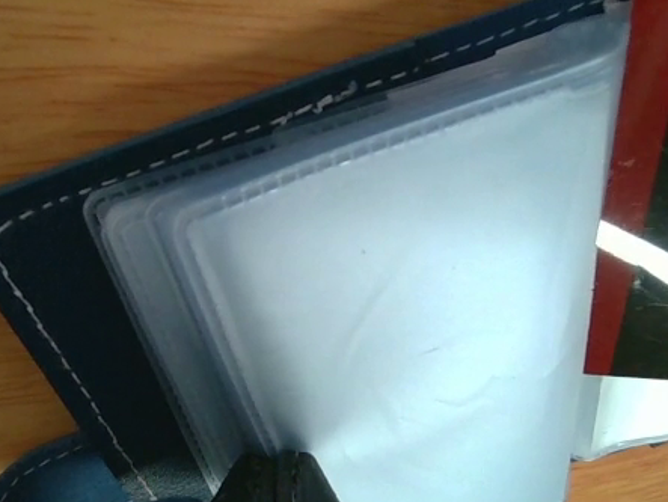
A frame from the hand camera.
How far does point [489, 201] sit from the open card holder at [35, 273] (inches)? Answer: 2.2 inches
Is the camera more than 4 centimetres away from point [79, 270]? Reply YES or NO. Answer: YES
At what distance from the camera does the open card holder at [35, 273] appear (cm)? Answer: 6.7 centimetres
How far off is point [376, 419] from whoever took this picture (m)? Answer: 0.091 metres
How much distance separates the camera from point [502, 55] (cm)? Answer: 7.5 centimetres
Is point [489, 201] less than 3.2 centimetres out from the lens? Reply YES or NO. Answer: NO
